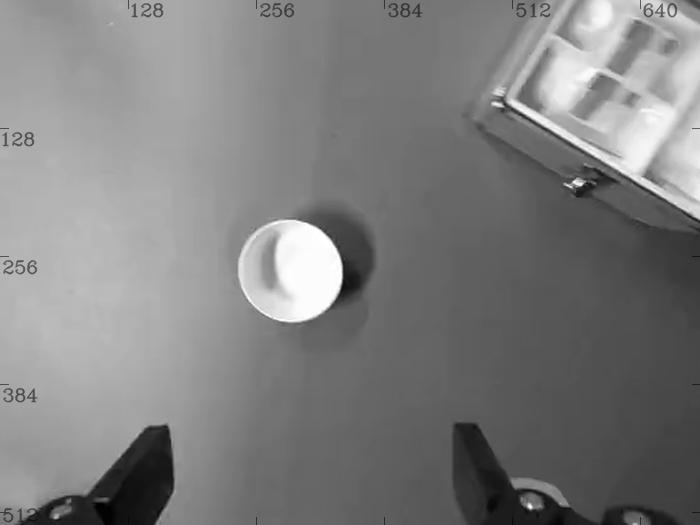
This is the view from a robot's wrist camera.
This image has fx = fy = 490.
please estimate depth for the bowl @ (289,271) 603 millimeters
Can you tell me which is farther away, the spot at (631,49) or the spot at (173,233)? The spot at (173,233)
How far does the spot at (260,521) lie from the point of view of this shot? 657 millimeters
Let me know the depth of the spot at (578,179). 484 millimeters
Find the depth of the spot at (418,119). 568 millimeters
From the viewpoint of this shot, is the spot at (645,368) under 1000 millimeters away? Yes
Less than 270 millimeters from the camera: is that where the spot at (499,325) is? No
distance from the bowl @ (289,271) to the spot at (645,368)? 455 millimeters
